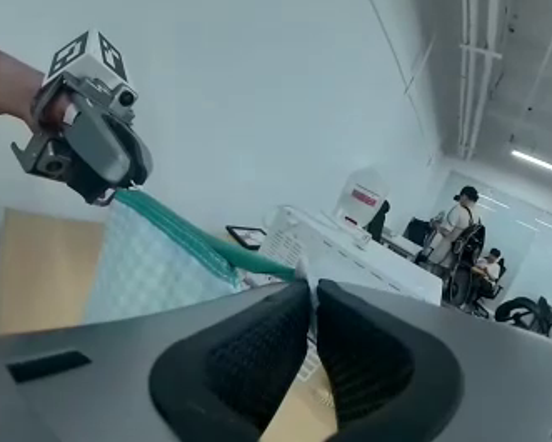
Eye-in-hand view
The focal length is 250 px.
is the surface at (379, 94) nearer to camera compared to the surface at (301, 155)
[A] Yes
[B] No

B

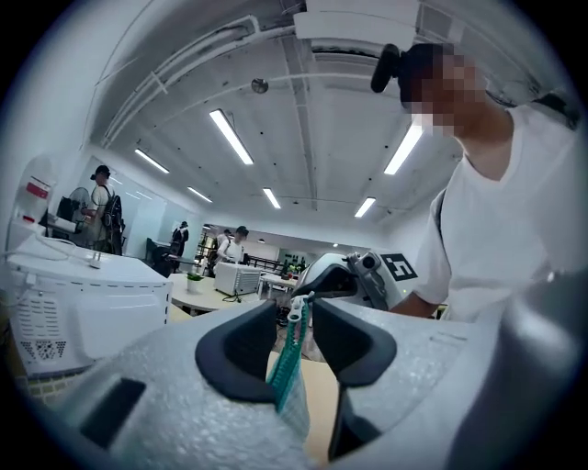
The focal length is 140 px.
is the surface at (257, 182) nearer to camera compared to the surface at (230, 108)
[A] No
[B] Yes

A

